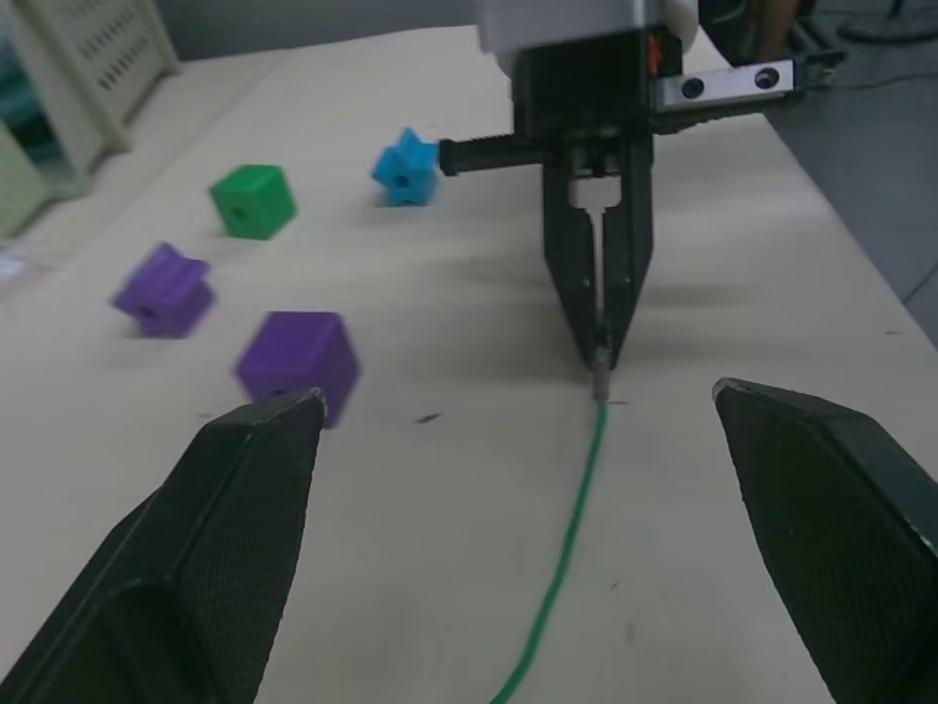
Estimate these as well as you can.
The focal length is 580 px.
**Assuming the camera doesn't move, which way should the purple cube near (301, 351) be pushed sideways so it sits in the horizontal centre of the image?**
right

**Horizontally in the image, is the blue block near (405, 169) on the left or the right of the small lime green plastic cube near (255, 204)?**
right

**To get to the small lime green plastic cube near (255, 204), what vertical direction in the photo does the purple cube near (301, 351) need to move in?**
up

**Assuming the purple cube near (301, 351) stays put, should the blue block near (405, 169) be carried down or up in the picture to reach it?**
down

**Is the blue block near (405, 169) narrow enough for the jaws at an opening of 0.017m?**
no

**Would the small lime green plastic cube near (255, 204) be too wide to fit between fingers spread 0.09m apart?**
no

